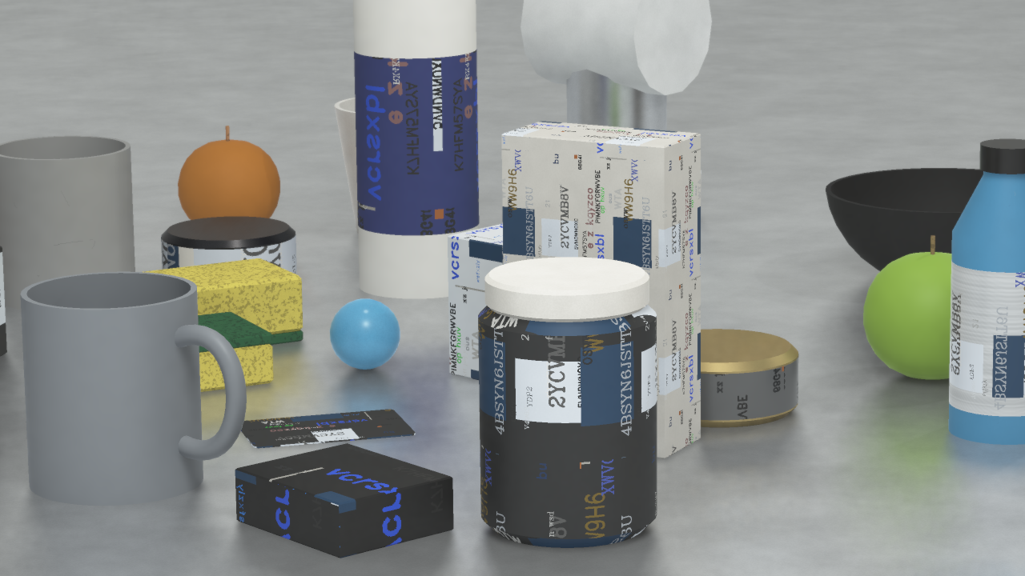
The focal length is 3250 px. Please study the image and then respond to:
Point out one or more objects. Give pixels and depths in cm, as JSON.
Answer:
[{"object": "box", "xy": [344, 499], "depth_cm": 148.6}, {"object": "ball", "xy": [364, 334], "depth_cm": 181.4}]

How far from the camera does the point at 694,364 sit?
1665mm

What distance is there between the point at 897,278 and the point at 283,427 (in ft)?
1.136

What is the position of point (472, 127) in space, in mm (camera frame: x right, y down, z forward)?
(-25, -99, 2010)

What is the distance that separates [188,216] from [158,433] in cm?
63.8

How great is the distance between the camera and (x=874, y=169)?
7.944 feet

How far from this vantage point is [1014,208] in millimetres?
1645

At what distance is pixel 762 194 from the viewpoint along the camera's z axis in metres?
2.329

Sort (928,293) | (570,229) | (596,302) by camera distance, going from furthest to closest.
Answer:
(928,293)
(570,229)
(596,302)

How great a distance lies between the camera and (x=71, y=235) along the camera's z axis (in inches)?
77.92

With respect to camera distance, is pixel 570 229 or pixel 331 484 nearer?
pixel 331 484

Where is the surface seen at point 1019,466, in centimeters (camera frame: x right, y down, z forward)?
(25.3, 8.9, 162.4)

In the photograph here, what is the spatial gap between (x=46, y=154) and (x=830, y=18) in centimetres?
133.3

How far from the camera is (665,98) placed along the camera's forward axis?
7.333ft

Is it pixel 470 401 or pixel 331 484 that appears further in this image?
pixel 470 401

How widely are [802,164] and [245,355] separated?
2.481 feet

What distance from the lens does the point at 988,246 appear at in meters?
1.644

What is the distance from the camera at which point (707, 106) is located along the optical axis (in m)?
2.712
